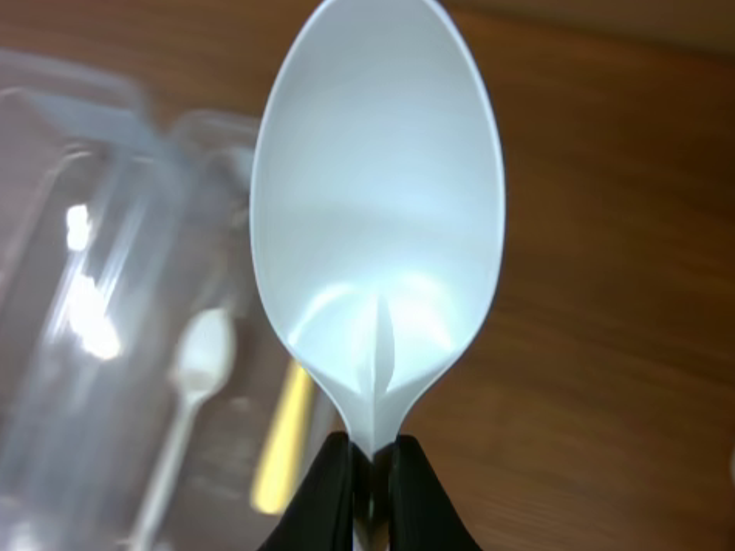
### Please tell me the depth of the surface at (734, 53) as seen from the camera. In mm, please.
about 384mm

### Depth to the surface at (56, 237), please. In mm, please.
about 375mm

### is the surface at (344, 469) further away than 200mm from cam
nope

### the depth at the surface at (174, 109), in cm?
about 39.7cm

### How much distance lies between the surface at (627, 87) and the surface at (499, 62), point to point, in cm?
about 10.2cm

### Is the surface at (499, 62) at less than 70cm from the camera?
yep

